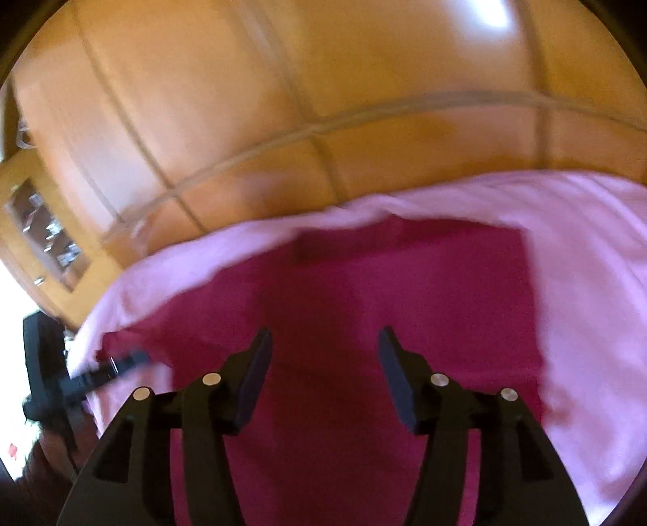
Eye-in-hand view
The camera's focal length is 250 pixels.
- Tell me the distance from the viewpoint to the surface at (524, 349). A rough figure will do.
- Roughly 16 centimeters.
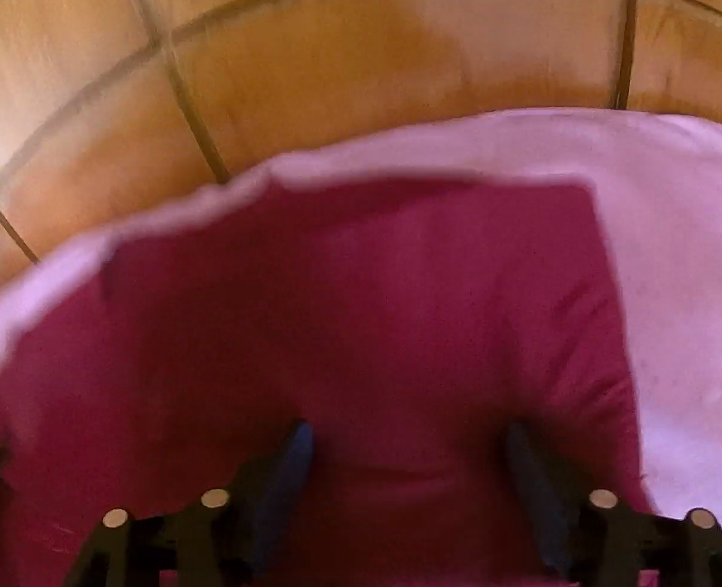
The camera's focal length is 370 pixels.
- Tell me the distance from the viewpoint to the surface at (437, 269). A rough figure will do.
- Roughly 15 centimeters.
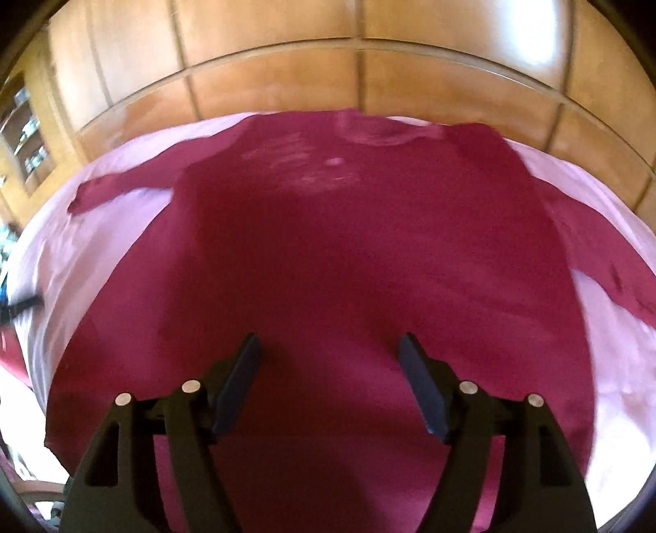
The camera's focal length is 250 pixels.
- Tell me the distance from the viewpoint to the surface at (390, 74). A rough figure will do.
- Roughly 33 centimeters.
